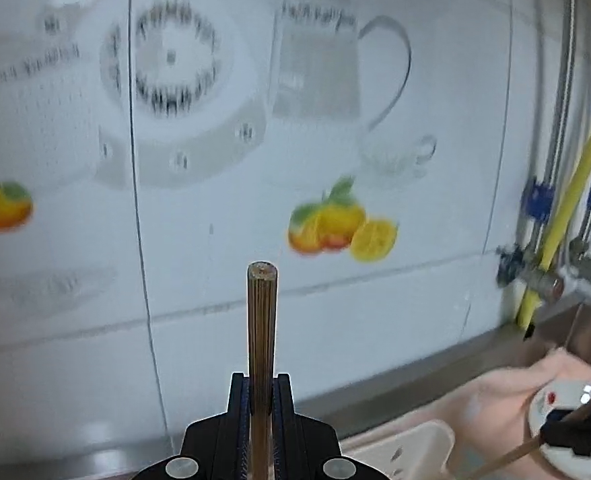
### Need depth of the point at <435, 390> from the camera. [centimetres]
40.3

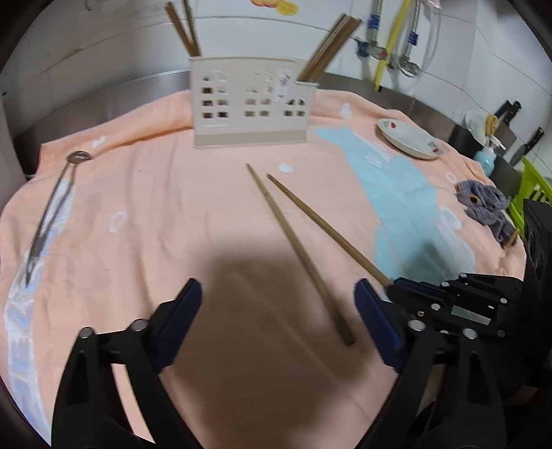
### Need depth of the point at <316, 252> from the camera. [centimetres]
19.0

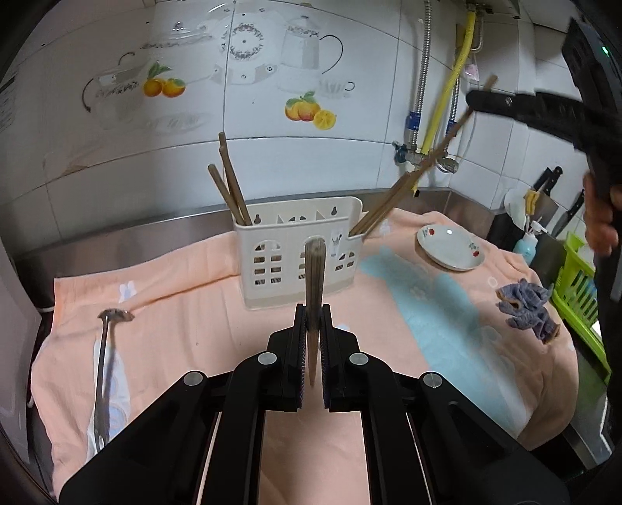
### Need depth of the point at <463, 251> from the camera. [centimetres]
52.5

